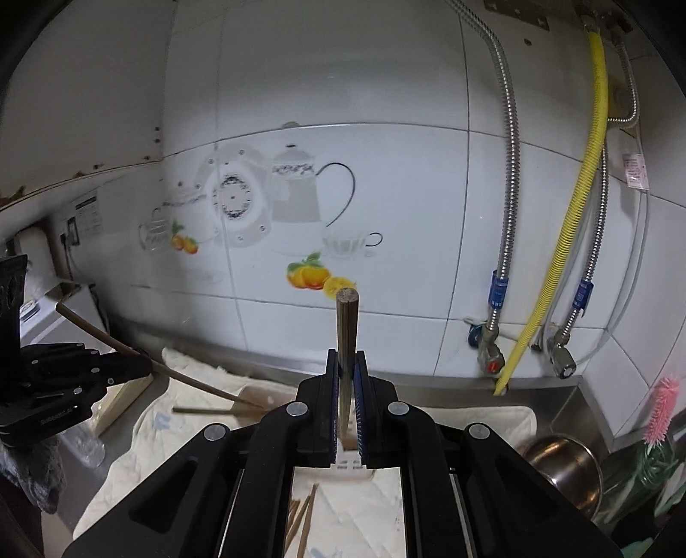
Measured from the camera, the farther of the surface at (322, 338) and the surface at (540, 290) is the surface at (322, 338).
From where the picture was taken, the quilted cloth seen at (154, 445) is about 34.2 centimeters away.
Of the surface at (543, 366) and the surface at (562, 275), the one sitting further away is the surface at (543, 366).
